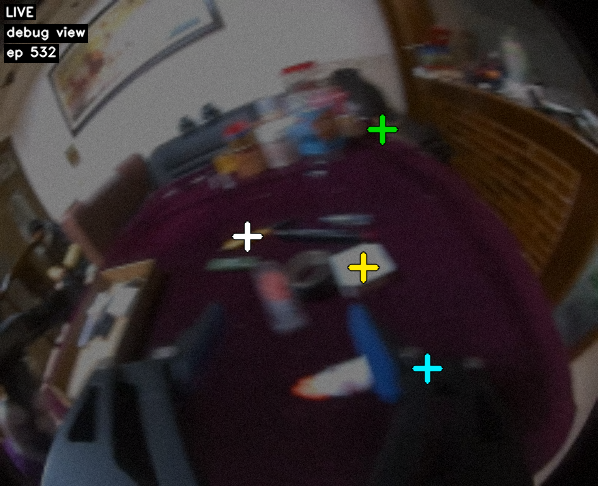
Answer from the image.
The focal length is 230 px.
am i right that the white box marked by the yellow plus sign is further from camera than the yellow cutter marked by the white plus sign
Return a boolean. false
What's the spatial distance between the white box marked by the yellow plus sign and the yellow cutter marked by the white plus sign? Just about 193 mm.
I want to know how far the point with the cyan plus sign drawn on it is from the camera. Estimated at 60 mm.
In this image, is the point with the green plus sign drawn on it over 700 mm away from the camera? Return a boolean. false
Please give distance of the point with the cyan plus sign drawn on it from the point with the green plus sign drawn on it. Around 604 mm.
